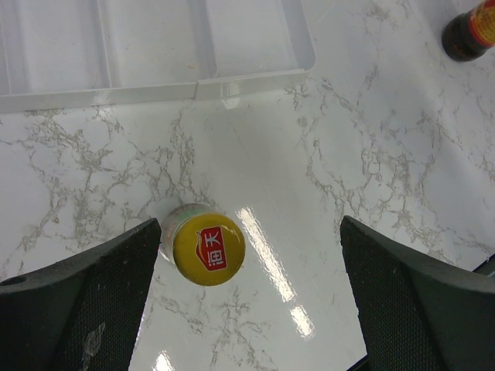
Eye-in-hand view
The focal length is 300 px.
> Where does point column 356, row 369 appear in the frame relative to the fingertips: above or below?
Below.
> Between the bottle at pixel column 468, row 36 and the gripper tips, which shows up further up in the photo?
The bottle at pixel column 468, row 36.
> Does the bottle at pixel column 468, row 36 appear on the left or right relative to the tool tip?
Right.
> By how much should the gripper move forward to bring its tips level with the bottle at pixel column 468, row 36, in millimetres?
Around 328mm.
